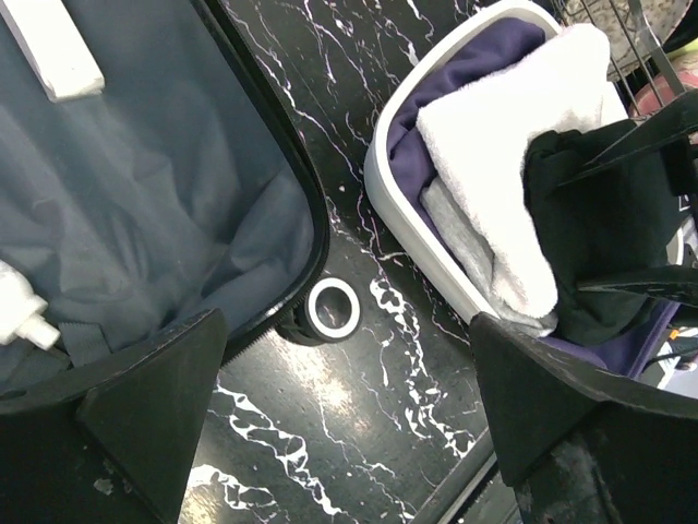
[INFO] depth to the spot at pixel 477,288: 14.9 in
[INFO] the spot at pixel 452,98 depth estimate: 13.5 in
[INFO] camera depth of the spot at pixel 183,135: 12.3 in
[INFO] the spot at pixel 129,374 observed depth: 3.4 in
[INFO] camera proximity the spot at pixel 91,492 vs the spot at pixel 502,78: the spot at pixel 91,492
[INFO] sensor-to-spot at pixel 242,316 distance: 9.9 in
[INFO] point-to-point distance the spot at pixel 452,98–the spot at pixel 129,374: 12.9 in
